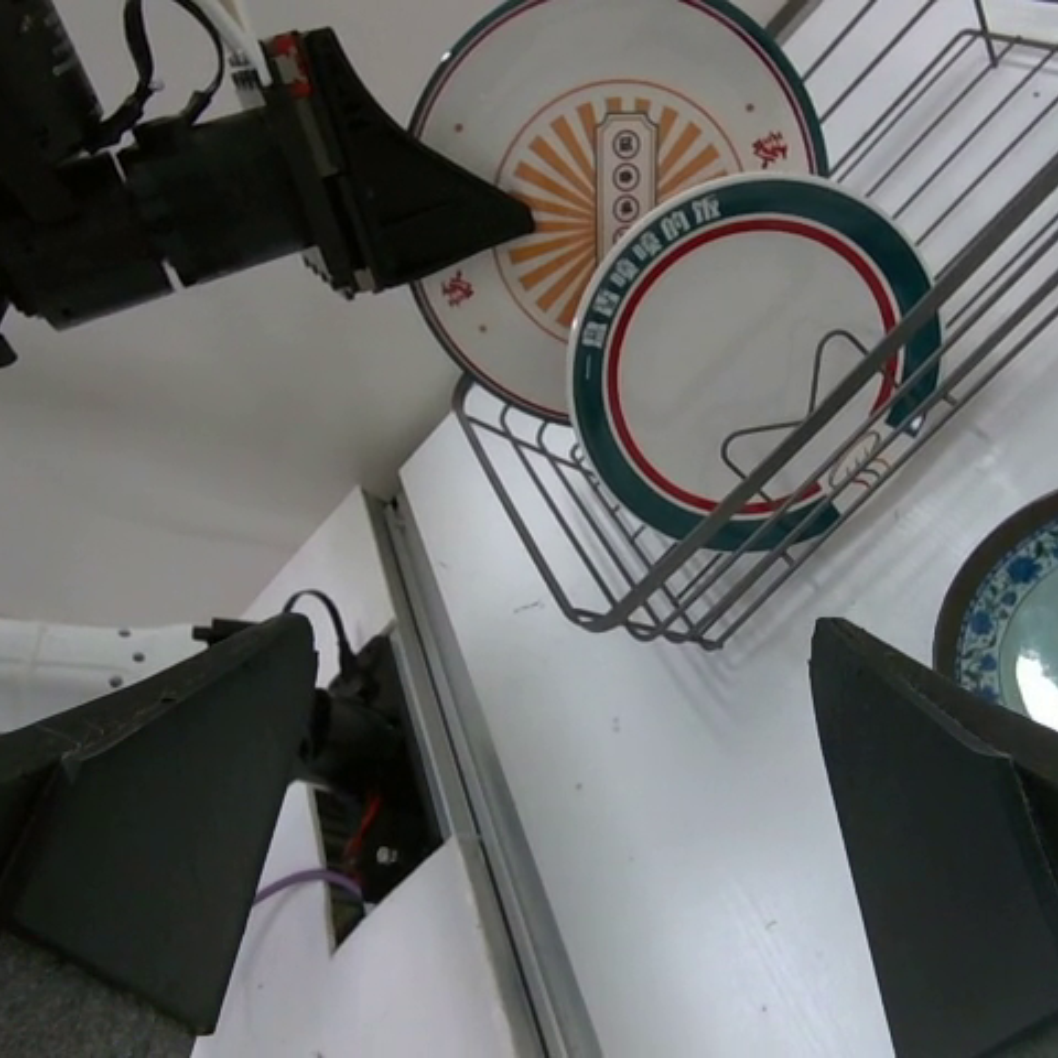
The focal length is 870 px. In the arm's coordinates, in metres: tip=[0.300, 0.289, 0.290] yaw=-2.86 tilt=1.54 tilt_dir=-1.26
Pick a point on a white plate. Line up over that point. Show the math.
White plate: pixel (596, 109)
Spot straight below the gripper: (1040, 924)
Gap right in the picture ≈ -0.032 m
Gap up in the picture ≈ 0.292 m
Picture right, in the arm's axes = (cos(yaw), sin(yaw)) = (cos(-2.86), sin(-2.86)) = (-0.961, -0.278)
Picture up, in the arm's axes = (-sin(yaw), cos(yaw)) = (0.278, -0.961)
Move = gap right × picture right + gap up × picture up = -0.032 × (-0.961, -0.278) + 0.292 × (0.278, -0.961) = (0.112, -0.272) m
Goal = tip + move = (0.300, 0.289) + (0.112, -0.272) = (0.412, 0.017) m
Distance to move = √(0.112² + (-0.272)²) = 0.294 m
Lined up before the move (within 0.02 m)? 0.294 ≥ 0.02, so no
